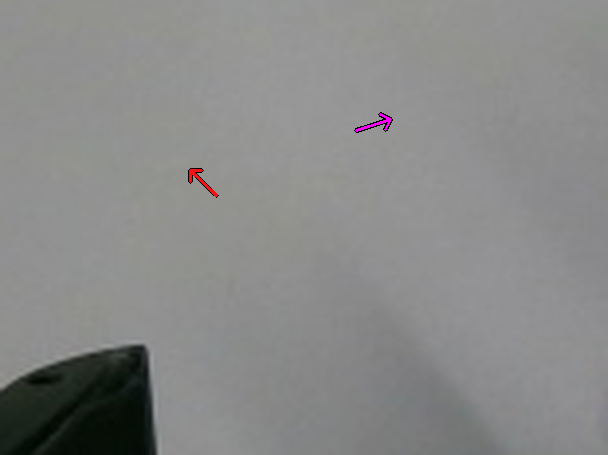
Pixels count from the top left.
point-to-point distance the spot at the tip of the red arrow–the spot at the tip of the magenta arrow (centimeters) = 4.5
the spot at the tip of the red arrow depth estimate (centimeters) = 19.3
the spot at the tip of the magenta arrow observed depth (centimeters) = 18.2
